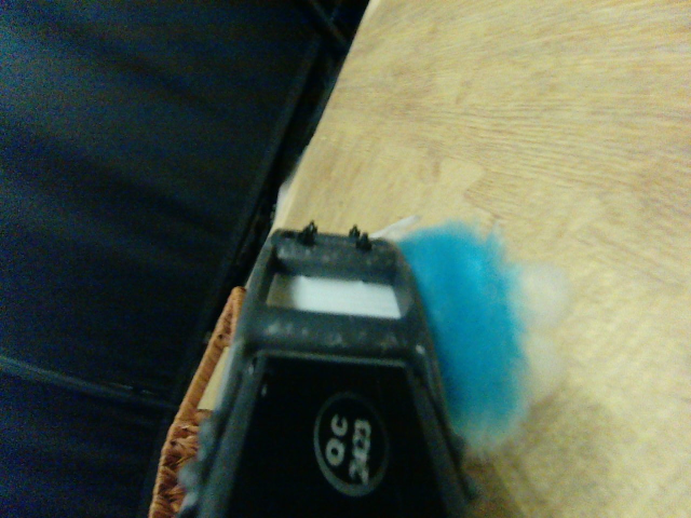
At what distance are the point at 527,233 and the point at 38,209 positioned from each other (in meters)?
0.730

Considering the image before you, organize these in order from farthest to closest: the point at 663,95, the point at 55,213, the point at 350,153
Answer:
the point at 55,213 > the point at 350,153 > the point at 663,95

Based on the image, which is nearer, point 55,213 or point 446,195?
point 446,195

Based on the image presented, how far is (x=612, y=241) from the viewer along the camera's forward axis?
0.379 ft

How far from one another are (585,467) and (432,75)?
1.007ft

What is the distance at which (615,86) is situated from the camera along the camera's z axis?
13.7 centimetres

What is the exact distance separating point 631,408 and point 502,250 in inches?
3.06

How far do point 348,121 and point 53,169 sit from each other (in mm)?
527

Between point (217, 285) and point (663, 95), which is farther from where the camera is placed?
point (217, 285)

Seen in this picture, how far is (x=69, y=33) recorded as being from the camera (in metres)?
0.532

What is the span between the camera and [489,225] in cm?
16.8

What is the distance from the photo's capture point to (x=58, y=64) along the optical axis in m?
0.534

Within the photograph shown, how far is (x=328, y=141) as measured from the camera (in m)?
0.533

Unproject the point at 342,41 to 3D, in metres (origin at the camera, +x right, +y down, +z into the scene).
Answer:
(0.055, -0.468, 0.718)

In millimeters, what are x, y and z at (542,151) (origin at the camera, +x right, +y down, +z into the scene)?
(115, -47, 158)

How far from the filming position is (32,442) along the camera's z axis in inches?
23.09

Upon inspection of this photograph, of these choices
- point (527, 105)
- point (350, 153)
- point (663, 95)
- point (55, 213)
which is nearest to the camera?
point (663, 95)

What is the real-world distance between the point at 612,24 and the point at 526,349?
170mm

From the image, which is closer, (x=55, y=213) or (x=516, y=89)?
(x=516, y=89)

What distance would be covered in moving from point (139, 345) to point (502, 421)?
2.331 feet

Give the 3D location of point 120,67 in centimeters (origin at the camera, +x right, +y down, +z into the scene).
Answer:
(-36.4, -32.2, 57.0)

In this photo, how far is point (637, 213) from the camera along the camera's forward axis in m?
0.112

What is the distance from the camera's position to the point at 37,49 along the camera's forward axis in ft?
1.700
